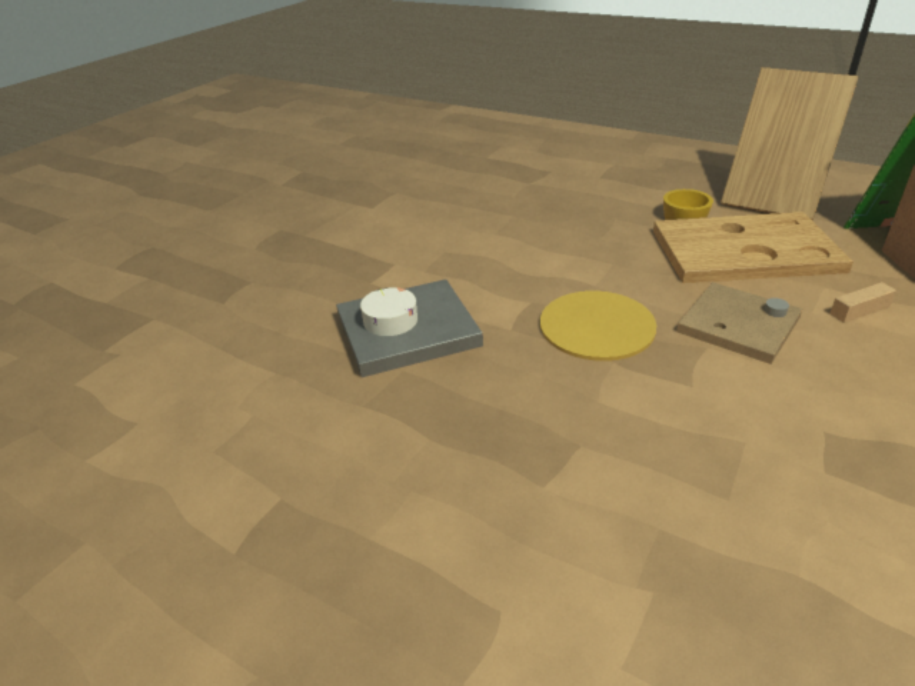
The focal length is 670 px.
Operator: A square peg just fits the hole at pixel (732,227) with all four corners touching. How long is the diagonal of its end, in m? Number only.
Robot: 0.023
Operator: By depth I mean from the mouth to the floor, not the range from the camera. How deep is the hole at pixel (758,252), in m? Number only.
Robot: 0.008
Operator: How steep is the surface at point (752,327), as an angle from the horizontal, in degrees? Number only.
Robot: 0
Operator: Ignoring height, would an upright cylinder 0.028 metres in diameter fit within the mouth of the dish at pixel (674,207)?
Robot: Yes
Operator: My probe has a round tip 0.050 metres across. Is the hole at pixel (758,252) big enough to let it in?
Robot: No
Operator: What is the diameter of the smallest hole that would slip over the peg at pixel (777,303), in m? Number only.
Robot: 0.018
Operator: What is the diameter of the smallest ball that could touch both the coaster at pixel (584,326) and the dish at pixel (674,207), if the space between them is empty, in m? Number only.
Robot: 0.155
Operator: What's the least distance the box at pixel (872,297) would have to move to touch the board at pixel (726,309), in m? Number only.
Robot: 0.026
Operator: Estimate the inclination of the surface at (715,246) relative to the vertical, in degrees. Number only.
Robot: 90
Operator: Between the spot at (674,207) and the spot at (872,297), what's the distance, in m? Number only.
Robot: 0.212
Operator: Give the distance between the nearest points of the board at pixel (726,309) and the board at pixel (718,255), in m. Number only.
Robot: 0.015
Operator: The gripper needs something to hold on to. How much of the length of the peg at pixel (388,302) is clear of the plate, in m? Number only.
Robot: 0.018
